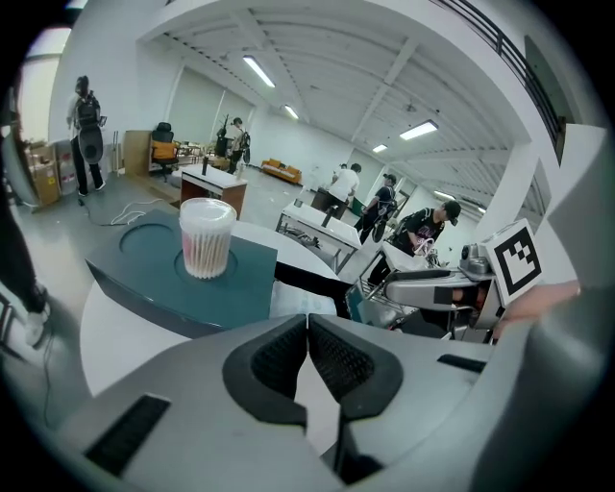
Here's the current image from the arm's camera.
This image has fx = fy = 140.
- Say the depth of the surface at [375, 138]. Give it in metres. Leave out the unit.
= 4.195
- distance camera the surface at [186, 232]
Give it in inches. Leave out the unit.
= 5.1
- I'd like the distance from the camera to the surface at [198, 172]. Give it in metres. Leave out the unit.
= 1.163
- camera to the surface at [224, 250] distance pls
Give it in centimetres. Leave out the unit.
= 16.6
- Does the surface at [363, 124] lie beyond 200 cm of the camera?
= Yes
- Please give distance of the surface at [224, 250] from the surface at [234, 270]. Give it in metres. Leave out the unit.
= 0.043
